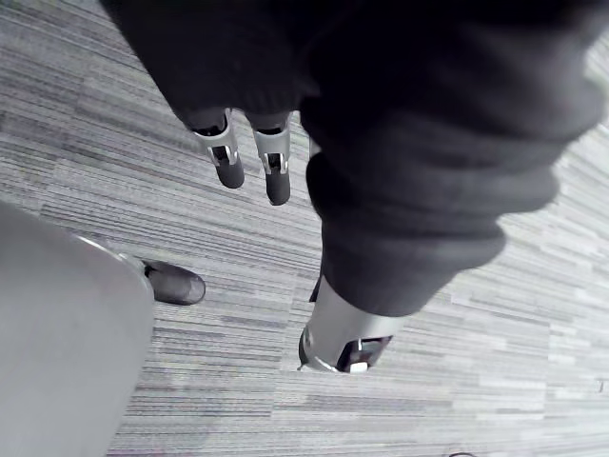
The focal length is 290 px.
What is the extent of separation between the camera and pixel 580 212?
929 mm

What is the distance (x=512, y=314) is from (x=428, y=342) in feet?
0.970

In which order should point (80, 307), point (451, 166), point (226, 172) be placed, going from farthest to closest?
point (226, 172)
point (80, 307)
point (451, 166)

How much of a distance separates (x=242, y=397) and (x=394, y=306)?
0.564 m

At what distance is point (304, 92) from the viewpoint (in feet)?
0.254

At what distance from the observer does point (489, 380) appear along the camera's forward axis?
2.617 feet

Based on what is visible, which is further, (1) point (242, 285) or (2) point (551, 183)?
(1) point (242, 285)

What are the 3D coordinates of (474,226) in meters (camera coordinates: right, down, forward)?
(0.041, -0.003, 0.074)

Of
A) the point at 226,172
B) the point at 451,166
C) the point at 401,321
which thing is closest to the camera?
the point at 451,166

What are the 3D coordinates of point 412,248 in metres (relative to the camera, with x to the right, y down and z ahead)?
(0.026, 0.003, 0.075)

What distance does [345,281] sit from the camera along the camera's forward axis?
95 mm

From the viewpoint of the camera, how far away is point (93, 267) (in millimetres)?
169

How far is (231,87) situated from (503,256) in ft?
3.041

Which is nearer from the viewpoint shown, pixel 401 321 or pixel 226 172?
pixel 401 321

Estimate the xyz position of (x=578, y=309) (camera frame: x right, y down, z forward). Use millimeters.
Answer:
(854, 233, 923)

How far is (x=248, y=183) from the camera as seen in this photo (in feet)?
1.857

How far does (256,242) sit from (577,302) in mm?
1041

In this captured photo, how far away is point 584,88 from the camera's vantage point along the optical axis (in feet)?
0.184

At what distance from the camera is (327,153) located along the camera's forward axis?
0.234 ft

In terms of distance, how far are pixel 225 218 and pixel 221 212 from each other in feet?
0.045

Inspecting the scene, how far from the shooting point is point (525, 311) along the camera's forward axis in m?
0.843

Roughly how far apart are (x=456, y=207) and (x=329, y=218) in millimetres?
32

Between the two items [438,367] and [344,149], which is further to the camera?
[438,367]
